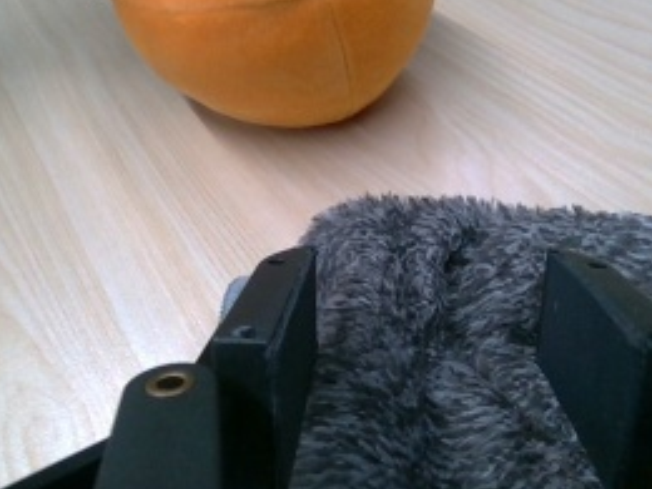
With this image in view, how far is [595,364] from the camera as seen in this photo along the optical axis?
7.6 centimetres

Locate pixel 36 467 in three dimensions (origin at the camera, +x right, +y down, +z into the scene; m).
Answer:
(-0.084, 0.066, 0.167)

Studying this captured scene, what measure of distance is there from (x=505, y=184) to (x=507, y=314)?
0.334ft

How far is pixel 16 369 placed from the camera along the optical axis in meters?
0.19

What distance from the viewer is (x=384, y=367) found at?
0.342 ft

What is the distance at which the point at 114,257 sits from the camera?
216mm

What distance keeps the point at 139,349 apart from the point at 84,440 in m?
0.03

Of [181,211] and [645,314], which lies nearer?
[645,314]

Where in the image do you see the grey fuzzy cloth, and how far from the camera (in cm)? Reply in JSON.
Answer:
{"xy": [447, 374], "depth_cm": 11.0}

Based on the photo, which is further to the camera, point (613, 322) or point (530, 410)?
point (530, 410)

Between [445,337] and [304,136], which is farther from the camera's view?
[304,136]

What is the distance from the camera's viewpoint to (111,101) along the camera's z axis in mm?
286

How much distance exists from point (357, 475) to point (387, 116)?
18.2 centimetres

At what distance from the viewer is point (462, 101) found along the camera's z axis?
23.8 centimetres

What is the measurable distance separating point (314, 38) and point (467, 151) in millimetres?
77

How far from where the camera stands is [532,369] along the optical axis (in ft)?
0.31

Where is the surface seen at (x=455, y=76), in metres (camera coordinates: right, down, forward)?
(0.061, -0.079, 0.250)

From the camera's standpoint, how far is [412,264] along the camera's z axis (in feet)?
0.41
